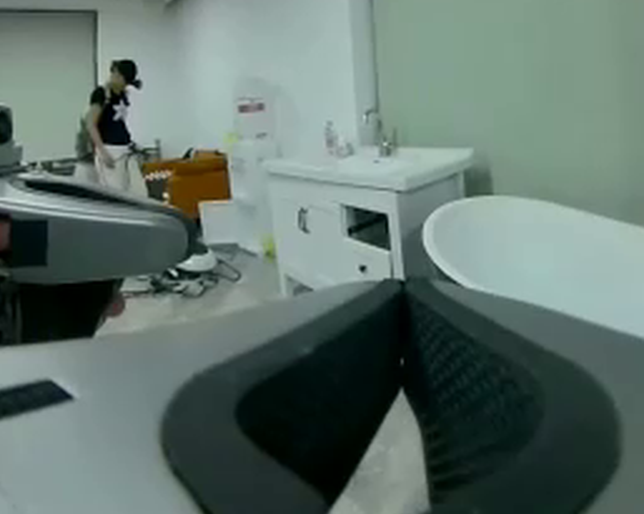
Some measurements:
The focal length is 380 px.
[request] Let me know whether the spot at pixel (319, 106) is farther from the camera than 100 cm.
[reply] Yep.
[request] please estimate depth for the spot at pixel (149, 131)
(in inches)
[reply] That's 197.6 in.
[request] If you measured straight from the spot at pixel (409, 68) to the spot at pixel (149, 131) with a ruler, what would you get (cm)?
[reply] Looks like 436.5 cm.
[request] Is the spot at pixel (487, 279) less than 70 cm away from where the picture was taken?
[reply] Nope.
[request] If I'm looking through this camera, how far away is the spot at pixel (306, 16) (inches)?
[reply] Looks like 84.3 in.
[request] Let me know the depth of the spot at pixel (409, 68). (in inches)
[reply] Approximately 70.5 in.
